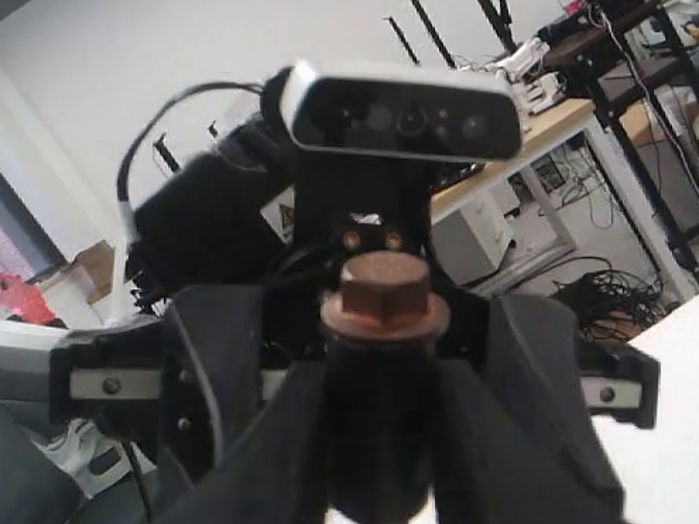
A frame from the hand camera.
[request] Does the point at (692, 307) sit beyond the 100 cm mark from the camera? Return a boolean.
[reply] false
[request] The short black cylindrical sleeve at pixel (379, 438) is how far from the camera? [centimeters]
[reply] 10.8 cm
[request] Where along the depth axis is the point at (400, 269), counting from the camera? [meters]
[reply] 0.108 m
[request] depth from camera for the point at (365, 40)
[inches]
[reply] 167.7 in
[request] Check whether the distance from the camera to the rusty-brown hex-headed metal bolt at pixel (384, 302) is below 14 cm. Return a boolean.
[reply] true
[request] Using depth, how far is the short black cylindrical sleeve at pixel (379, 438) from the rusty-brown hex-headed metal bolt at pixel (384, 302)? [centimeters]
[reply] 2.1 cm
